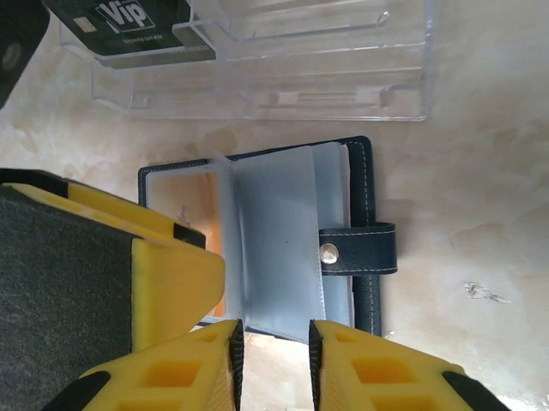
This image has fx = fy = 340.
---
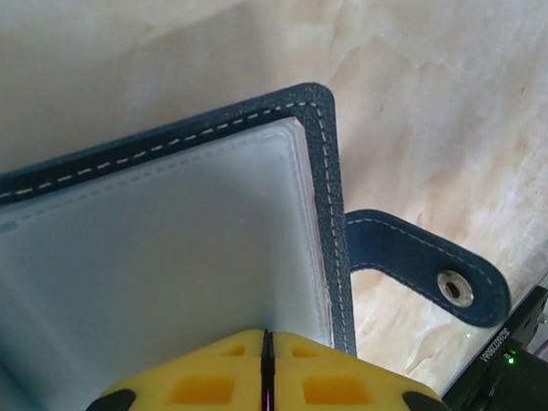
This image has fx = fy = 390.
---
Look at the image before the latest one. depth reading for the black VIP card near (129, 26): 6.9 inches.
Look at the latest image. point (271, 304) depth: 3.6 inches.
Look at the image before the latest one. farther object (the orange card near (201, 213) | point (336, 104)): The orange card near (201, 213).
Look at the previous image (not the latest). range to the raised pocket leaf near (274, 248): 7.0 inches.
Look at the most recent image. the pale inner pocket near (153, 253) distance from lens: 2.9 inches.
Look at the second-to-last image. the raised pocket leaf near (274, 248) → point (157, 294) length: 3.9 inches.
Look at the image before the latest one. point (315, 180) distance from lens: 6.5 inches.
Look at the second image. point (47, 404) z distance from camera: 2.9 inches.
